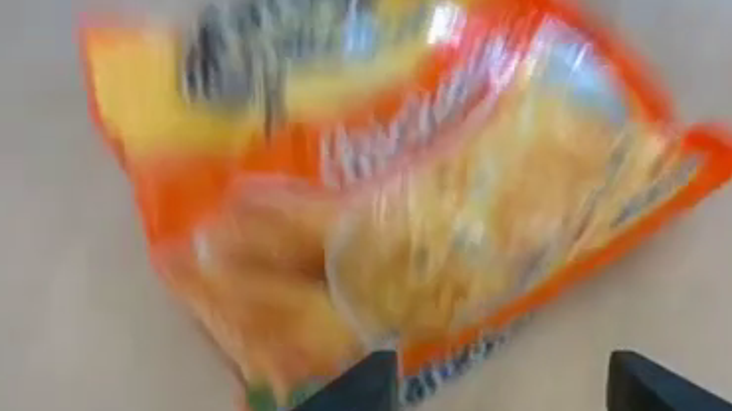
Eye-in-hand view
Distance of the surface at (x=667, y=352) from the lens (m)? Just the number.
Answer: 0.156
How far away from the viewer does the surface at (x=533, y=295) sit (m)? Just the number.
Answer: 0.149
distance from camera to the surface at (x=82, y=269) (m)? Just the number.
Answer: 0.173
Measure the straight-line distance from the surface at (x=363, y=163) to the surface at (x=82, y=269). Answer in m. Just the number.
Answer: 0.081
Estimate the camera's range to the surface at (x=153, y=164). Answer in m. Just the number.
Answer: 0.154
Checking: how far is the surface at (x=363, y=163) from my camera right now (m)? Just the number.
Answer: 0.147
